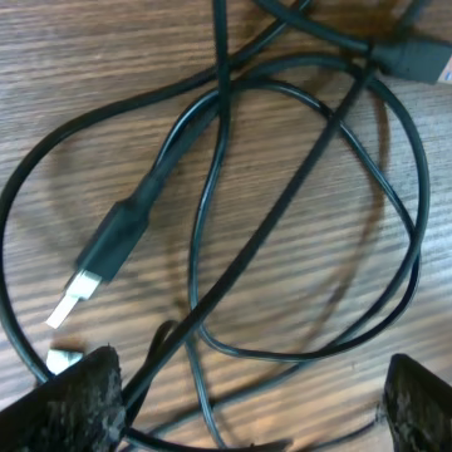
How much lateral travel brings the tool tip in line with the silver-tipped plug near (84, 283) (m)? 0.055 to the left
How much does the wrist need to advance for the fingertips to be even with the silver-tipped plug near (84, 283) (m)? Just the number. 0.038
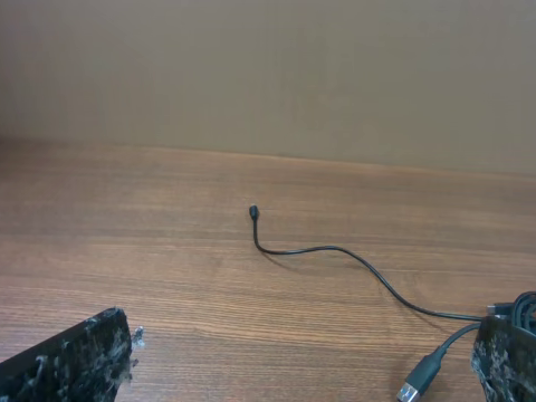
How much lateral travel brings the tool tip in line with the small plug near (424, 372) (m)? 0.084 to the right
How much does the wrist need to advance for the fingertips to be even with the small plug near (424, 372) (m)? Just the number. 0.107
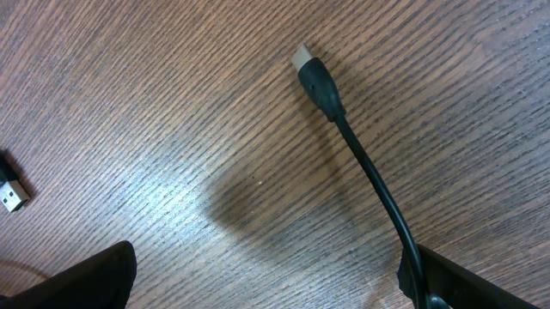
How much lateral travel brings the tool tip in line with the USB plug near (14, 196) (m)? 0.131 to the left
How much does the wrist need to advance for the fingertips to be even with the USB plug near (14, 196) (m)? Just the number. 0.045
